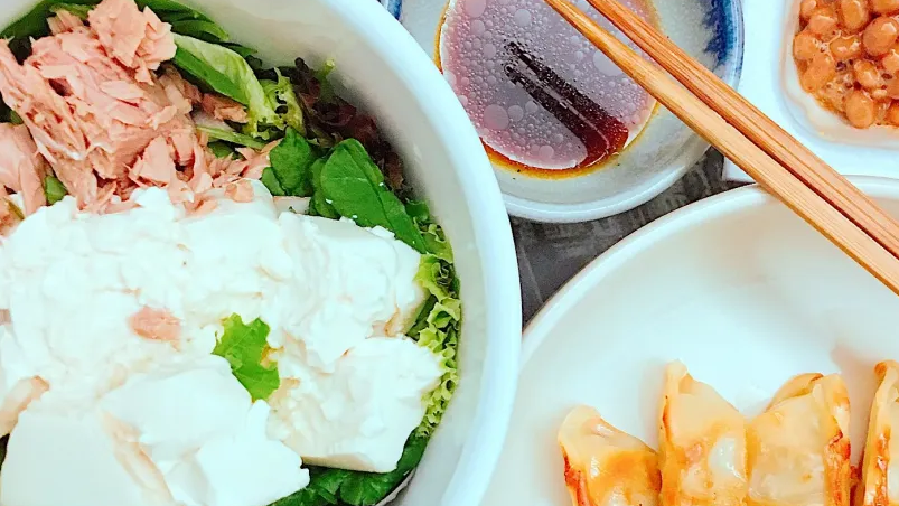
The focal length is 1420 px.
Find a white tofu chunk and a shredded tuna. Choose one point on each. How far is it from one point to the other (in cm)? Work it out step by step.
White tofu chunk: pixel (78, 469), depth ≈ 33.2 cm
Shredded tuna: pixel (116, 111), depth ≈ 34.6 cm
Difference in the image plane ≈ 8.7 cm
Depth difference = 34.6 - 33.2 = 1.4 cm
Total distance = sqrt(difference in the image plane^2 + depth difference^2) = sqrt(8.7^2 + 1.4^2) = 8.8 cm
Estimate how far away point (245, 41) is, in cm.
36.4
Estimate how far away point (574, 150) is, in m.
0.46
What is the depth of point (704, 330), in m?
0.46
